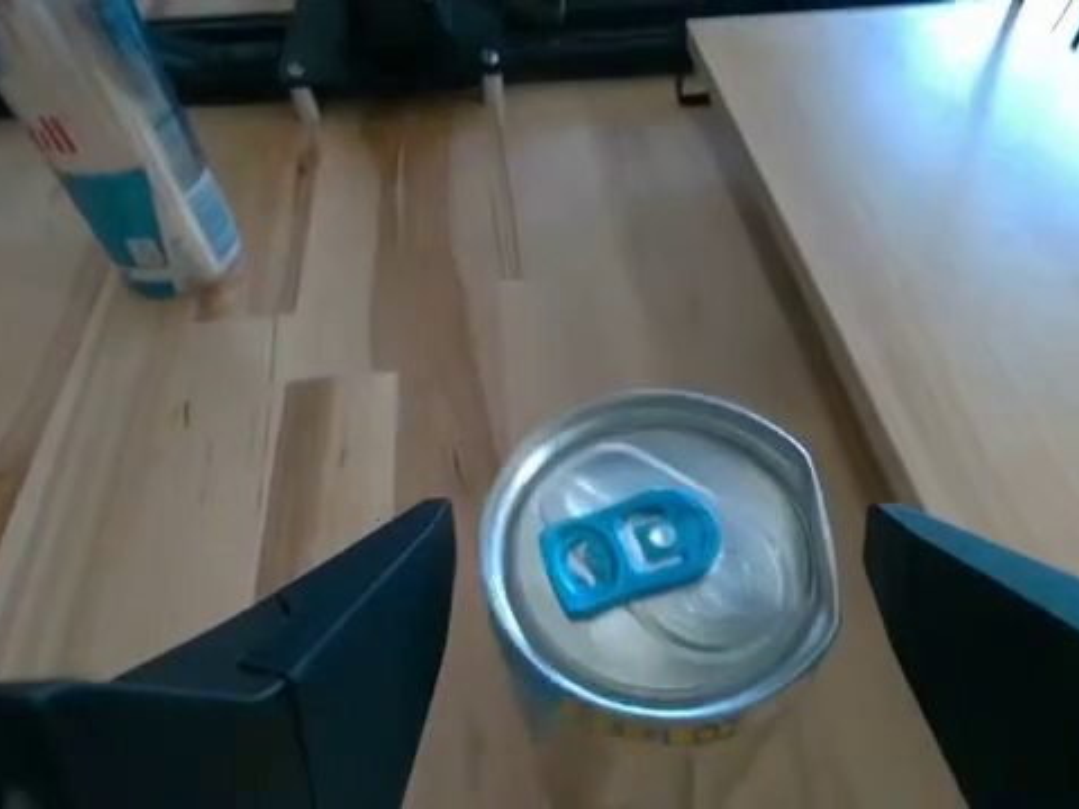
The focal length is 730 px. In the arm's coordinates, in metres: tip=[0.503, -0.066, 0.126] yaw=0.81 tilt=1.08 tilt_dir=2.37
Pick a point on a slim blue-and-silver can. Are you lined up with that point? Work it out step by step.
Slim blue-and-silver can: pixel (64, 52)
Where the gripper would land if it went straight down: (641, 771)
Gap right in the picture ≈ -0.191 m
Gap up in the picture ≈ 0.188 m
Picture right, in the arm's axes = (cos(yaw), sin(yaw)) = (cos(0.81), sin(0.81)) = (0.689, 0.724)
Picture up, in the arm's axes = (-sin(yaw), cos(yaw)) = (-0.724, 0.689)
Move = gap right * picture right + gap up * picture up = -0.191 * (0.689, 0.724) + 0.188 * (-0.724, 0.689) = (-0.268, -0.009) m
Target = tip + move = (0.503, -0.066) + (-0.268, -0.009) = (0.235, -0.075) m
Distance to move = sqrt((-0.268)^2 + (-0.009)^2) = 0.268 m
Lined up (within 0.02 m)? 0.268 >= 0.02, so no
